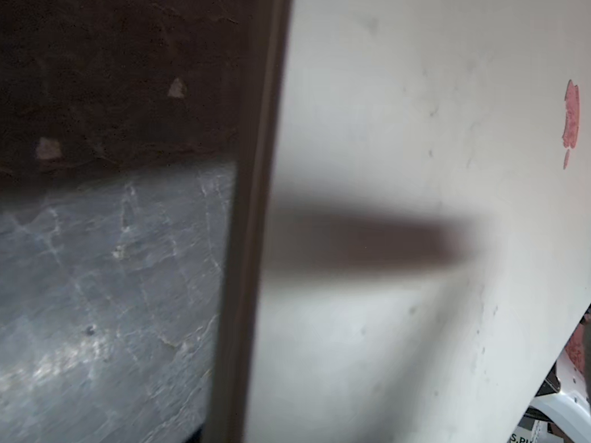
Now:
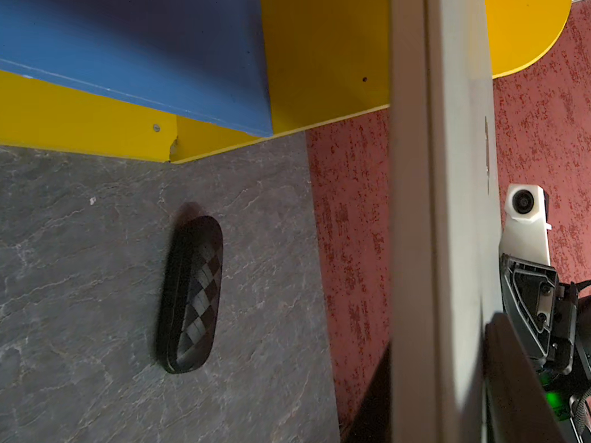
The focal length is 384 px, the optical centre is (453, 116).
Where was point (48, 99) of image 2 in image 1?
out of view
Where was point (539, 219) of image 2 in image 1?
moved
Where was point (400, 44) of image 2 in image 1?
moved
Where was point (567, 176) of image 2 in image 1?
out of view
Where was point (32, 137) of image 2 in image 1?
out of view
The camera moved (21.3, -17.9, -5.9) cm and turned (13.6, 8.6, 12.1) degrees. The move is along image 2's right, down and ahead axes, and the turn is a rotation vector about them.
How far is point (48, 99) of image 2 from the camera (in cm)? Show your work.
Same point in image 1: out of view, so can't triangulate
Estimated depth ≈ 36.3 cm
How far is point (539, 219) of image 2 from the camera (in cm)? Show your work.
Same point in image 1: it moved, so can't triangulate
Estimated depth ≈ 36.2 cm
